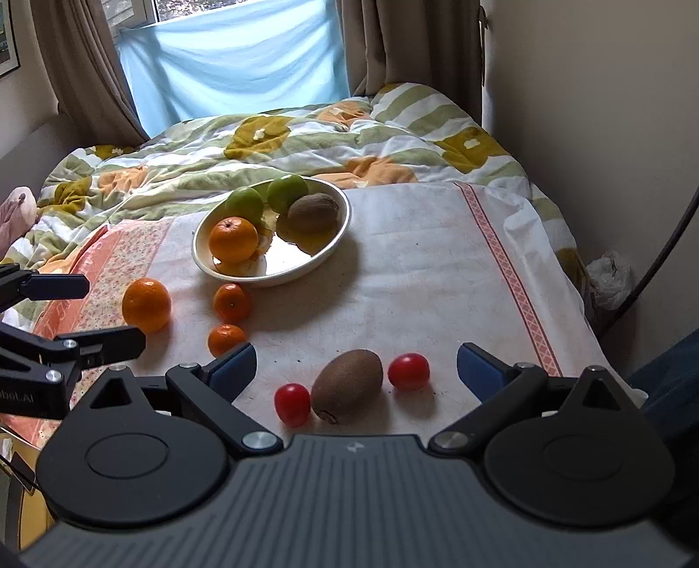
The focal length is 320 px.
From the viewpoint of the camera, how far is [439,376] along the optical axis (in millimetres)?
259

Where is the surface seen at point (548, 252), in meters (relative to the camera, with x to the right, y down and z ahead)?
(0.199, -0.016, 0.290)

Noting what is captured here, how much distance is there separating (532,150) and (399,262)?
97.5 cm

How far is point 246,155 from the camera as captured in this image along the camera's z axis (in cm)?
97.2

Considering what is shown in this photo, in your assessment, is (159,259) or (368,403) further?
(159,259)

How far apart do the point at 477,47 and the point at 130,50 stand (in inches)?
67.37

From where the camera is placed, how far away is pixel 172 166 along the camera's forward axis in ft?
3.308

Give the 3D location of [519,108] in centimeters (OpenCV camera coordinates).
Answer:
(62.7, -60.5, 100.8)

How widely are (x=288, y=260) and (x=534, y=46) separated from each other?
1.093m

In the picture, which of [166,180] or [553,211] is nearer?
[553,211]

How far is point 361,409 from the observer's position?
0.225 m

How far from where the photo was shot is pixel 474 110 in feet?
4.321

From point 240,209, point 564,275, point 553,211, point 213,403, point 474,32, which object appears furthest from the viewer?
point 474,32

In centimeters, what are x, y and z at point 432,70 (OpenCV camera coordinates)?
(34.9, -86.9, 121.2)

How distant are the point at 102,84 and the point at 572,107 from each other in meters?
1.957

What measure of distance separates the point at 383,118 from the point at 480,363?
118.4cm

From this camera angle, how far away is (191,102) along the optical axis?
4.564ft

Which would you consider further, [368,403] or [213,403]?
[368,403]

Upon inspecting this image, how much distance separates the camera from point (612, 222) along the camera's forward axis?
0.654 m

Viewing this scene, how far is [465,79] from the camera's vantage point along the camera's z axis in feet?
4.042

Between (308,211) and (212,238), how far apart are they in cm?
11.7

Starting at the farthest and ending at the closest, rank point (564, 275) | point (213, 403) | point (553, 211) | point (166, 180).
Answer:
1. point (166, 180)
2. point (553, 211)
3. point (564, 275)
4. point (213, 403)

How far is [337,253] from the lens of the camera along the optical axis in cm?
37.8
